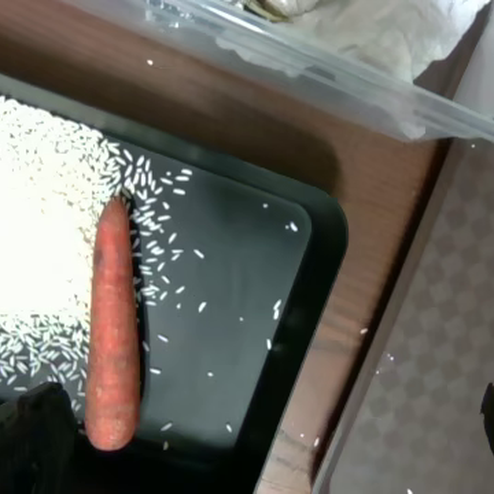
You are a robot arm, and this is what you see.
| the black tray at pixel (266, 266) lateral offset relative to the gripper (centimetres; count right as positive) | -0.4 |
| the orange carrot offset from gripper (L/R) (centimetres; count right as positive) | -8.2 |
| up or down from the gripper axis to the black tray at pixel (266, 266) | down |
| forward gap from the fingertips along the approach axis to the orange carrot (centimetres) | 10.8 |
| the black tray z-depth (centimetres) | 25.5 |
